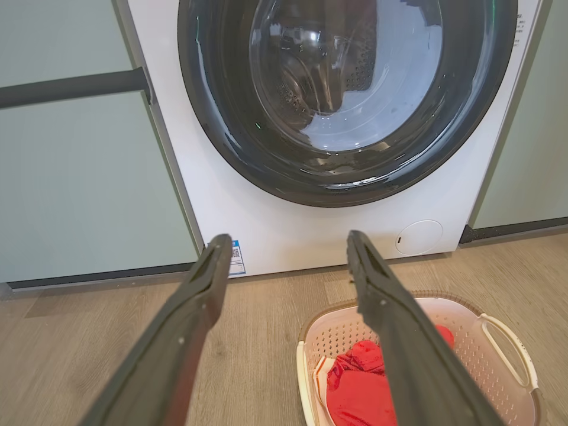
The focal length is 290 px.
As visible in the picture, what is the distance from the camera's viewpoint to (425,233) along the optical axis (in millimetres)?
670

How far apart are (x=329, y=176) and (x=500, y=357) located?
0.378 meters

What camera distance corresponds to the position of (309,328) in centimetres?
45.9

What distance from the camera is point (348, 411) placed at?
431 mm

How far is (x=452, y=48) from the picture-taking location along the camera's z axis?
1.374ft

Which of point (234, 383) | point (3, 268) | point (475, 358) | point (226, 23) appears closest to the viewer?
point (226, 23)

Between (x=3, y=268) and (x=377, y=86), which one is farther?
(x=3, y=268)

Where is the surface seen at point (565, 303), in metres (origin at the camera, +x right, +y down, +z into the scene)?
(0.627, 0.204, 0.601)

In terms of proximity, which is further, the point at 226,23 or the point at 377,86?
the point at 377,86

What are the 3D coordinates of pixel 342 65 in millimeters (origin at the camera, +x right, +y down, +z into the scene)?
(96, -240, 460)

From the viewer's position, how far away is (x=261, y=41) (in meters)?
0.423

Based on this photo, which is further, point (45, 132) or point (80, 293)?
point (80, 293)

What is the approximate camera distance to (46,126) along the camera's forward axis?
476mm

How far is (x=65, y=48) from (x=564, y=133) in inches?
36.08

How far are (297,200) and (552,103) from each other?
20.90 inches

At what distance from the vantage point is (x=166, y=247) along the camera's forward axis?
660mm

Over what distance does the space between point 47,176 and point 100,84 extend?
0.708ft

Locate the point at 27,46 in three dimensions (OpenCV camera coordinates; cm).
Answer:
(-36.5, -23.7, 40.2)

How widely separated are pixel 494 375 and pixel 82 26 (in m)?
0.768

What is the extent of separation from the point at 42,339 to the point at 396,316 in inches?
34.50

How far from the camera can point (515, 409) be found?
1.173 ft

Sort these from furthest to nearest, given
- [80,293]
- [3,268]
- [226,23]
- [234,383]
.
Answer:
[80,293], [3,268], [234,383], [226,23]

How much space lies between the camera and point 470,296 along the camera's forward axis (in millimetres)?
642
